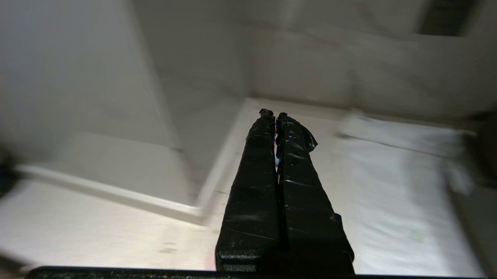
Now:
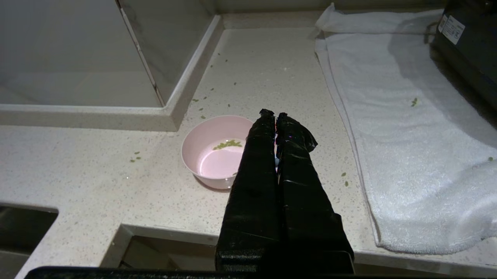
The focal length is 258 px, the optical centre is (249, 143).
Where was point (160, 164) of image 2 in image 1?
[187, 260]
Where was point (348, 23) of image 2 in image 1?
[370, 129]
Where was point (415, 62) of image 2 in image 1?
[424, 188]
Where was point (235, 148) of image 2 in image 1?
hidden
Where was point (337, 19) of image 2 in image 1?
[357, 126]
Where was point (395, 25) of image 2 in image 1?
[413, 142]
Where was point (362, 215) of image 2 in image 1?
out of view
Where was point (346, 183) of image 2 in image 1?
out of view
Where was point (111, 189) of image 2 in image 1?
hidden
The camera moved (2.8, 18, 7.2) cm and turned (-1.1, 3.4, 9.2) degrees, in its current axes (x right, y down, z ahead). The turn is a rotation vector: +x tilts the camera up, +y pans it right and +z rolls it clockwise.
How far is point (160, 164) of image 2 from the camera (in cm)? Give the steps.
Same point in image 1: (187, 260)
Lens distortion: small
Without the rotation = (187, 260) rotated by (1.1, -3.4, -9.2) degrees = (191, 265)
Disparity in y = 265 − 164 = 101 px
Pixels from centre = 265 − 143 = 122 px
Depth = (focal length × move down − pixels from centre × move ahead) / disparity = (258 × 18 − 122 × 7.2) / 101 = (4644 − 878.4) / 101 = 3765.6 / 101 = 37.3 cm
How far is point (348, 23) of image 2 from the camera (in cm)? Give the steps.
Same point in image 1: (370, 129)
Lens distortion: small
Without the rotation = (370, 129) rotated by (1.1, -3.4, -9.2) degrees = (348, 107)
Disparity in y = 107 − 23 = 84 px
Pixels from centre = 107 − 143 = -36 px
Depth = (focal length × move down − pixels from centre × move ahead) / disparity = (258 × 18 − (-36) × 7.2) / 84 = (4644 − (-259.2)) / 84 = 4903.2 / 84 = 58.4 cm
